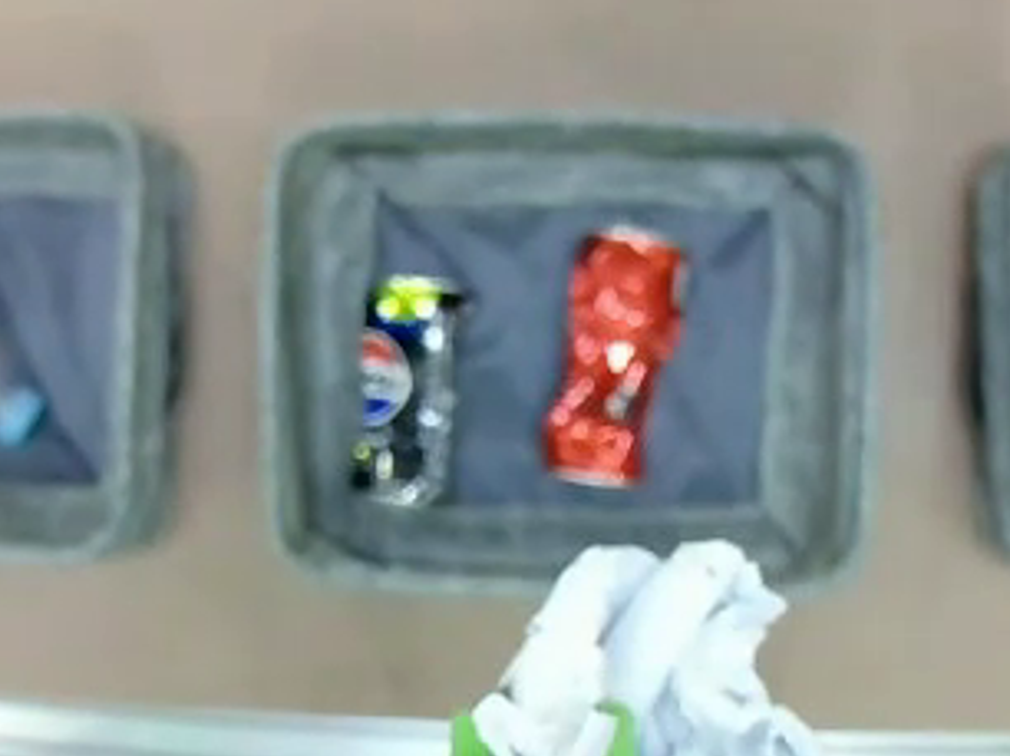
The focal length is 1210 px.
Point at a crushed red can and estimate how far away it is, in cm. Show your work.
Position in the image: (622, 302)
Endpoints: (595, 485), (638, 228)
Size in pixels = √((638 − 595)² + (485 − 228)²) = 261 px
Real size ≈ 12.6 cm
Depth = focal length × real size ÷ size in pixels = 1210 × 12.6 ÷ 261 = 58.4 cm
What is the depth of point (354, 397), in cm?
61.9
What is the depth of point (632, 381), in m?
0.59
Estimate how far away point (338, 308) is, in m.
0.62
